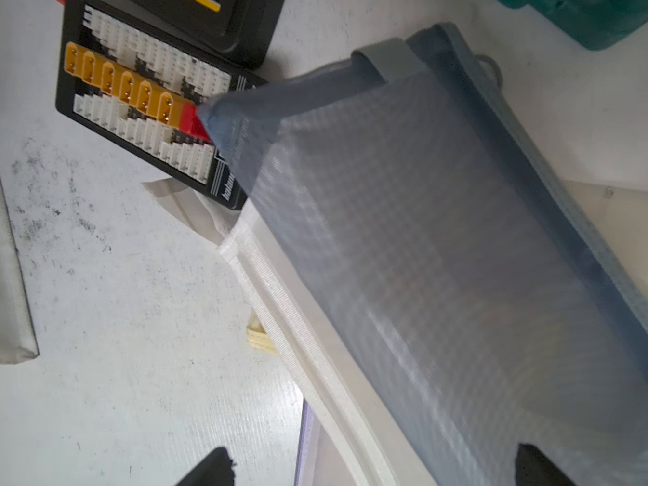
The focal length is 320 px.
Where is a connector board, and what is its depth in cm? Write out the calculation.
Pixel: (136, 79)
Edges: (129, 150), (187, 41)
Apparent span = sqrt((187 - 129)^2 + (150 - 41)^2) = 123 px
Physical span: about 7.1 cm
Distance from the camera = focal length * physical span / apparent span = 320 * 7.1 / 123 = 18.5 cm
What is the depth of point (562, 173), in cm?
15.5
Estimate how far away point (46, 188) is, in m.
0.246
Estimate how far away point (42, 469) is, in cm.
32.1
